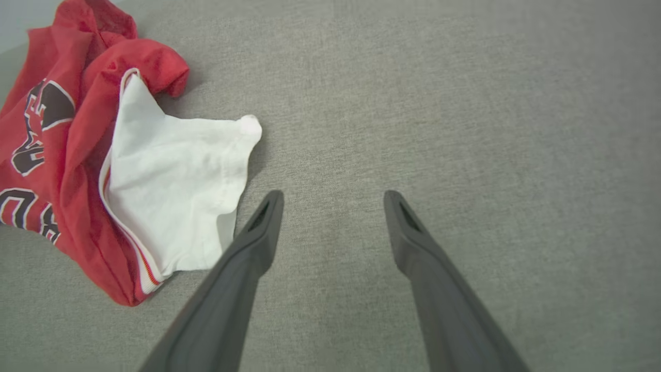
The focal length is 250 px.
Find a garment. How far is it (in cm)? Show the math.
Pixel: (173, 176)
Edges: (141, 288), (188, 119)
Span in the image = sqrt((188 - 141)^2 + (288 - 119)^2) = 175 px
Real span: about 12.2 cm
Depth = focal length * real span / span in the image = 250 * 12.2 / 175 = 17.4 cm
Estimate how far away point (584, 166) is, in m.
0.151
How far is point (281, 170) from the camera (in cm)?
18.0
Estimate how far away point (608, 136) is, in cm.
15.4
